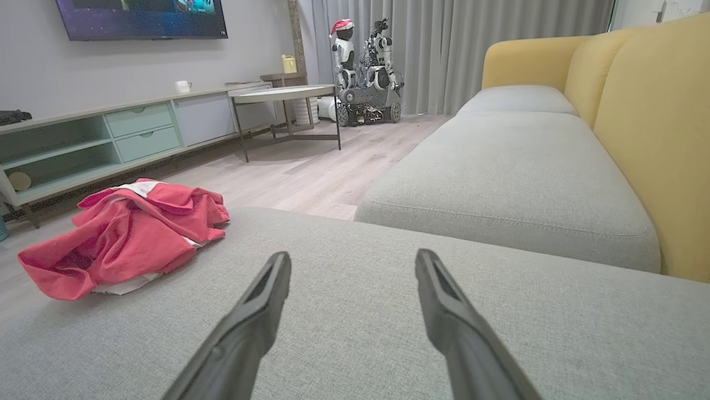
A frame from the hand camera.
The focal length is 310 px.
[request] Give me the range from the camera to the garment located at 124,235. (in m)
[reply] 0.37 m
[request] How far off is the point at 15,118 from whoever took this picture (m)?
[reply] 1.45 m
[request] Let me know the depth of the point at 70,204. (in m)
[reply] 1.79 m
[request] Depth of the point at 413,131 from the viewer (m)?
[reply] 3.01 m
[request] delta depth the point at 150,150 vs the point at 128,375 (m)?
[reply] 1.78 m
[request] I'd like the distance from the camera to the point at 118,378. (in m)
[reply] 0.25 m
